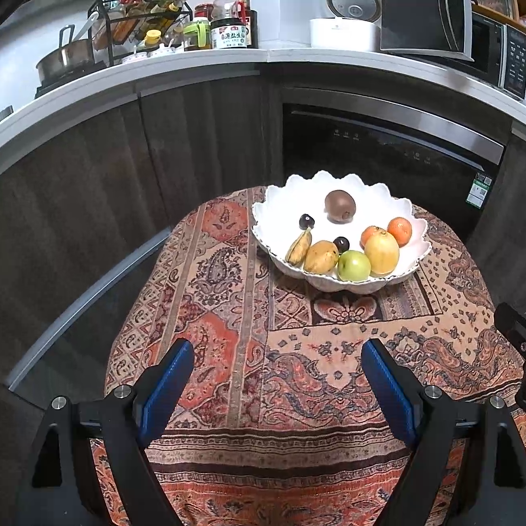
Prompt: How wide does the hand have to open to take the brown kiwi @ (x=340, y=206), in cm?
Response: 5.8 cm.

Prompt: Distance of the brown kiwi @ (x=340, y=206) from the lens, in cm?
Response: 42.1 cm.

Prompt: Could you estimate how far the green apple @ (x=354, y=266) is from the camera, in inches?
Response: 12.7 in.

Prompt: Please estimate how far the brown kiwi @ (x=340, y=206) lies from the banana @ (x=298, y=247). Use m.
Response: 0.131 m.

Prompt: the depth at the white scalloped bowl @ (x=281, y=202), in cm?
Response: 43.2 cm.

